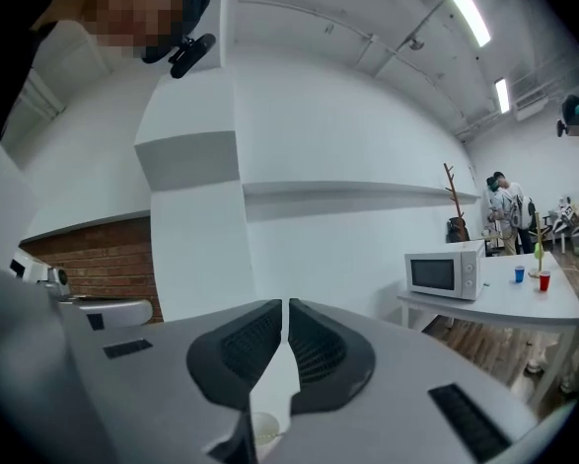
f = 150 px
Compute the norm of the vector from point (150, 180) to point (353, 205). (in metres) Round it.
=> Around 1.09 m, point to point.
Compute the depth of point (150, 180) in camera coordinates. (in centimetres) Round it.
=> It's about 44 cm away.
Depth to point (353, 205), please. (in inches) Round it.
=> Roughly 36 in.
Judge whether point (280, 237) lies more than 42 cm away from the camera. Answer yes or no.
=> yes
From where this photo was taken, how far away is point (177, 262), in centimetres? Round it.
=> 48 cm, roughly.
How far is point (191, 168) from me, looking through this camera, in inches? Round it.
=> Close to 19 in.
